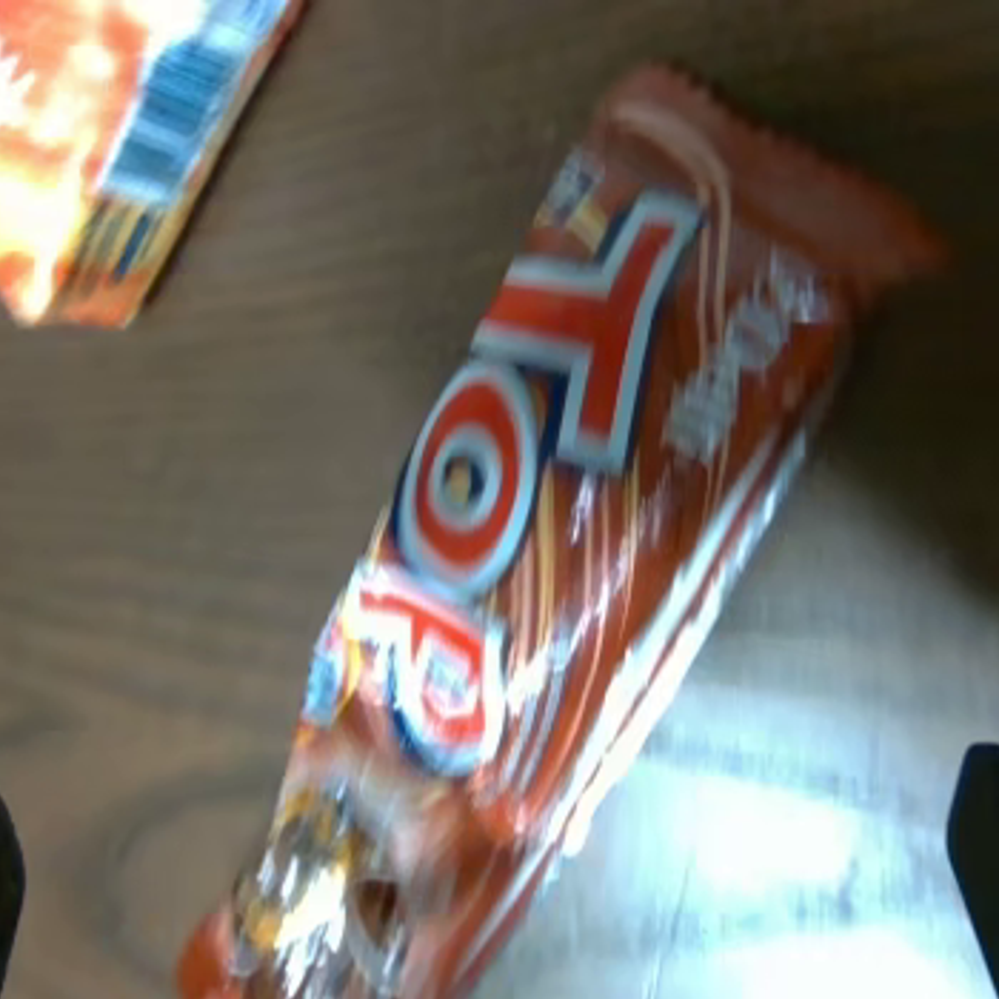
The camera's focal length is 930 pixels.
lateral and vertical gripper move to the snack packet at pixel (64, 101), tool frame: Left 6 cm / up 7 cm.
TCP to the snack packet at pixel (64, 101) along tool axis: 8 cm.
